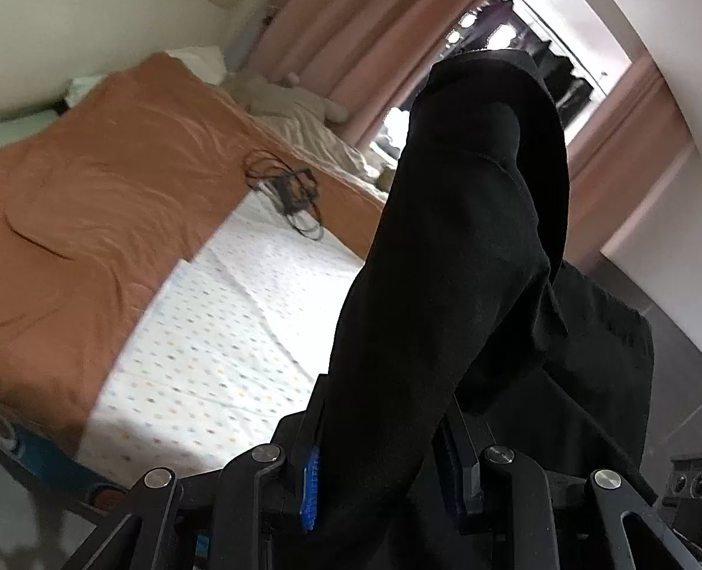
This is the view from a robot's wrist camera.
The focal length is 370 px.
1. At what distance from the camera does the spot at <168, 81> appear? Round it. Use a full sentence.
Measured from the camera, the spot at <168, 81> is 86 centimeters away.
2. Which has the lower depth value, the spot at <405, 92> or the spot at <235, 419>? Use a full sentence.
Of the spot at <405, 92> and the spot at <235, 419>, the shallower in depth is the spot at <235, 419>.
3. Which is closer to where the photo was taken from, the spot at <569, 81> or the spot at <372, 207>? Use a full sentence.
Between the spot at <569, 81> and the spot at <372, 207>, the lens is nearest to the spot at <372, 207>.
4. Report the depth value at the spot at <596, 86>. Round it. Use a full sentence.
The spot at <596, 86> is at a depth of 188 centimeters.
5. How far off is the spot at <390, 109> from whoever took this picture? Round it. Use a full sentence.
In this image, the depth of the spot at <390, 109> is roughly 165 centimeters.
